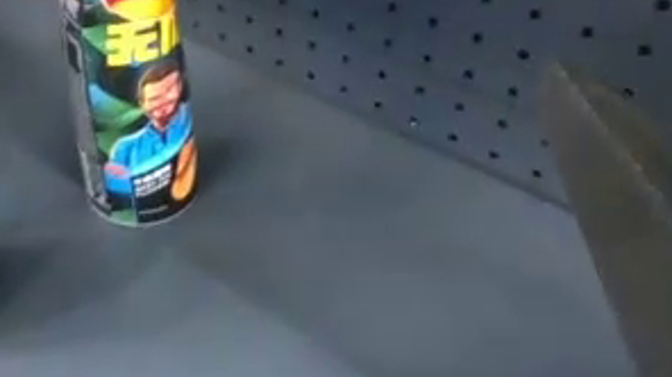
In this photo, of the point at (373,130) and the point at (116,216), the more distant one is the point at (373,130).
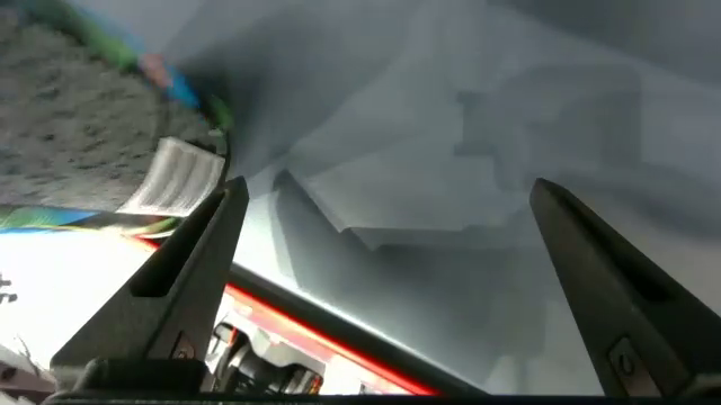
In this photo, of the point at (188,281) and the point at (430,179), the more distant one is the point at (430,179).
